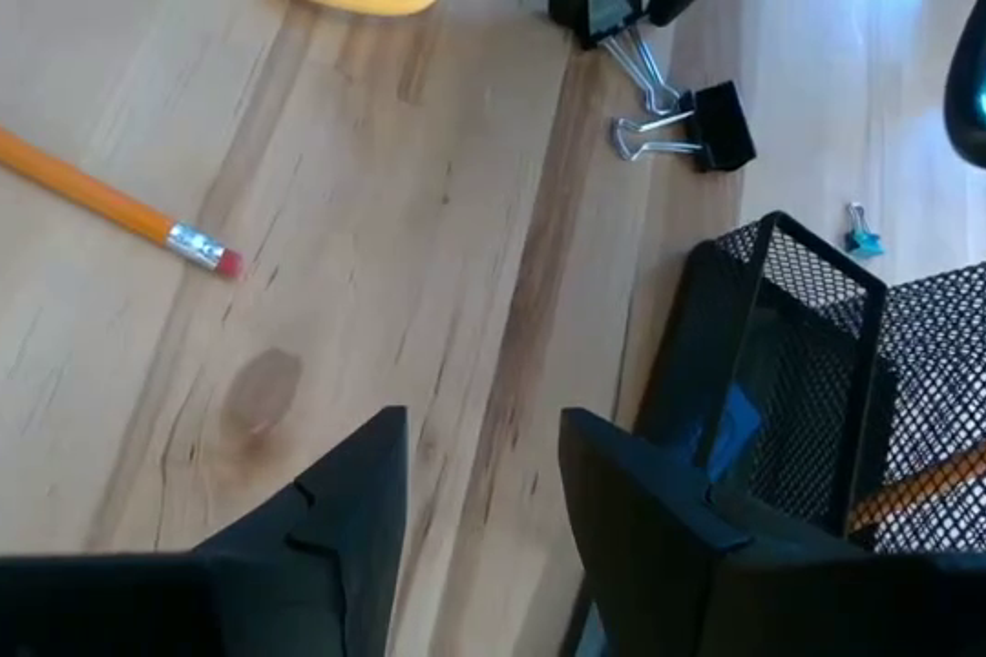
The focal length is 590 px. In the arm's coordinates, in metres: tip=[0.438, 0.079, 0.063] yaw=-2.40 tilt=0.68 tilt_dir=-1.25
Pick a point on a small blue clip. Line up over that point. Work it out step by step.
Small blue clip: pixel (864, 229)
Spot straight below the gripper: (399, 450)
Error right in the image ≈ 0.209 m
Error up in the image ≈ 0.099 m
Image right, in the arm's axes = (cos(yaw), sin(yaw)) = (cos(-2.40), sin(-2.40)) = (-0.737, -0.675)
Image up, in the arm's axes = (-sin(yaw), cos(yaw)) = (0.675, -0.737)
Move = error right × image right + error up × image up = 0.209 × (-0.737, -0.675) + 0.099 × (0.675, -0.737) = (-0.087, -0.214) m
Goal = tip + move = (0.438, 0.079) + (-0.087, -0.214) = (0.351, -0.135) m
Distance to move = √((-0.087)² + (-0.214)²) = 0.231 m
Lined up already (within 0.02 m)? 0.231 ≥ 0.02, so no
